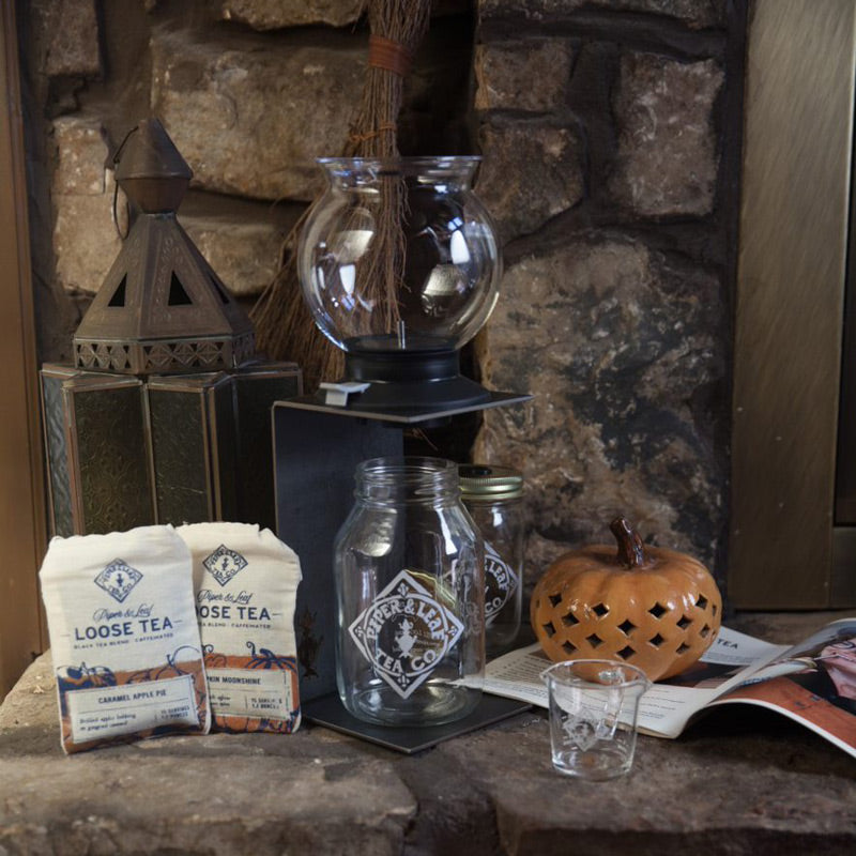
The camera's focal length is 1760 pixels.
i need the depth for the glass sphere
Measure in feet. Just the number.
3.8
i need the depth for the metal lantern
Measure in feet. Just the number.
4.0
i need the depth for the second cloth tea bag at x=247, y=624
Measure in feet. Just the number.
3.8
i need the depth for the magazine page at x=660, y=696
Measure in feet. Just the number.
3.9
i need the depth for the cloth tea bag at x=124, y=638
Measure in feet. Just the number.
3.7
i need the depth for the glass mason jar at x=409, y=596
Measure in feet. Just the number.
3.8
Along the viewing direction, how far away is the surface at x=666, y=51, in feet? Just the number.
4.3
